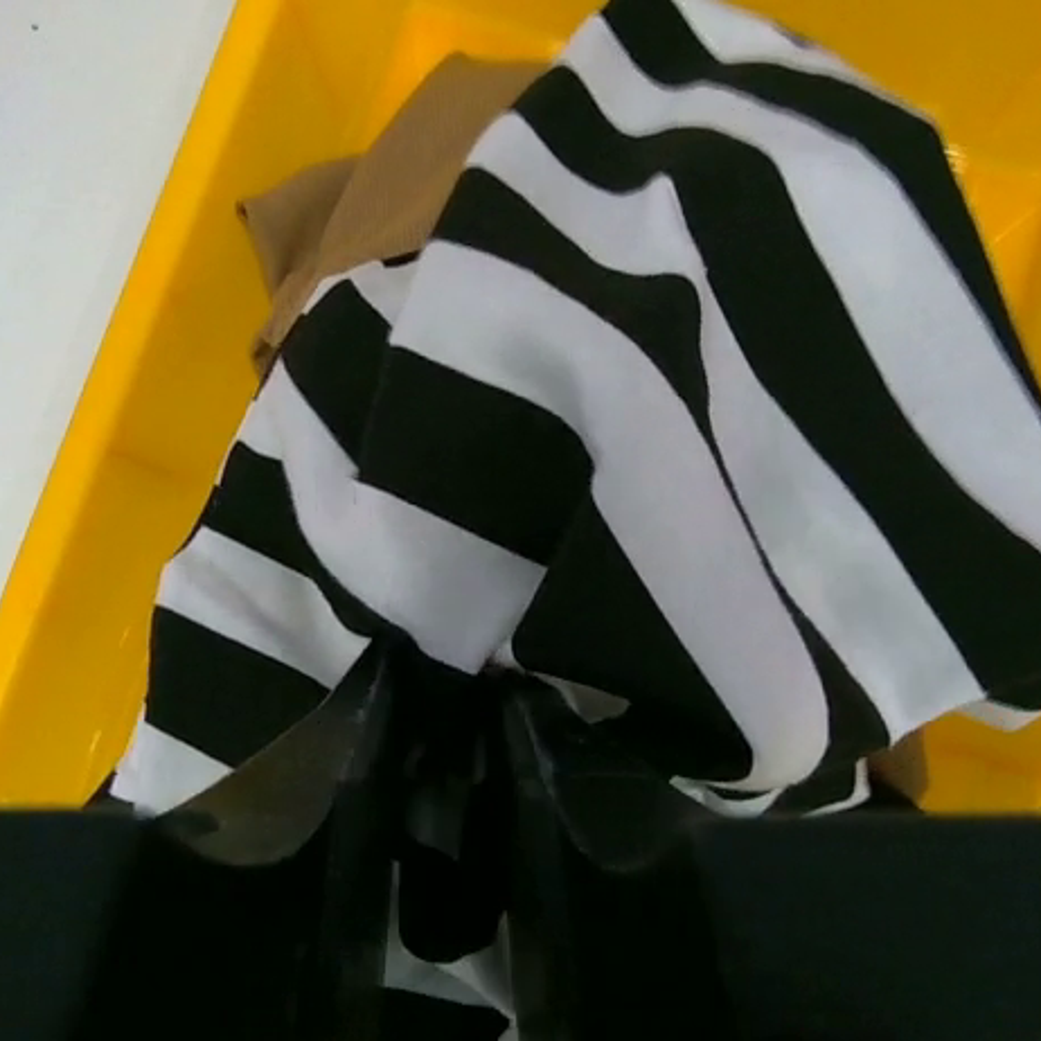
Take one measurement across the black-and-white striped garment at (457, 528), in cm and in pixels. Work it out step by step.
Physical size ~ 12.9 cm
Edge pixels: (152, 668), (994, 283)
Apparent size = sqrt((994 - 152)**2 + (668 - 283)**2) = 926 px
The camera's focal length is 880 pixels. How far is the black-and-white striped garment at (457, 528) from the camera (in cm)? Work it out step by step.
Depth = focal length * physical size / apparent size = 880 * 12.9 / 926 = 12.3 cm
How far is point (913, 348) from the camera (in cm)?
11.7
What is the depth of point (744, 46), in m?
0.131
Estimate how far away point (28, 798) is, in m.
0.221
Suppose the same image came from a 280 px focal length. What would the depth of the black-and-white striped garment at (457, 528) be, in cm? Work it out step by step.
Depth = focal length * physical size / apparent size = 280 * 12.9 / 926 = 3.9 cm
